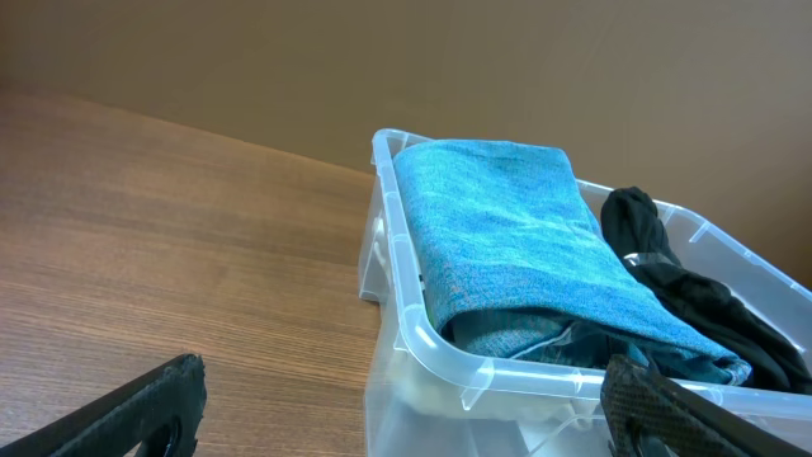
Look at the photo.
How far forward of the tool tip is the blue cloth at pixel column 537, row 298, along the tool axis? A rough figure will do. 10 cm forward.
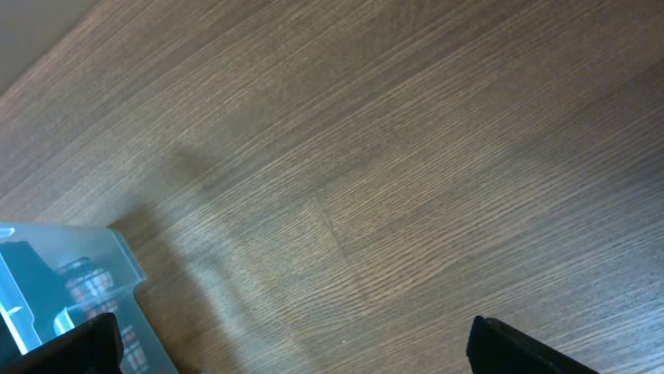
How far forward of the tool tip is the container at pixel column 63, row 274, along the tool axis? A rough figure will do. 17 cm forward.
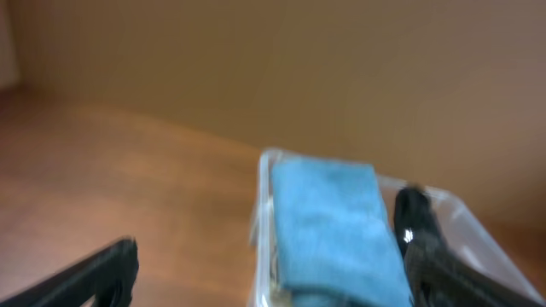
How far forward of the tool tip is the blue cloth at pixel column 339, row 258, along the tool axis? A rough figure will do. 16 cm forward.
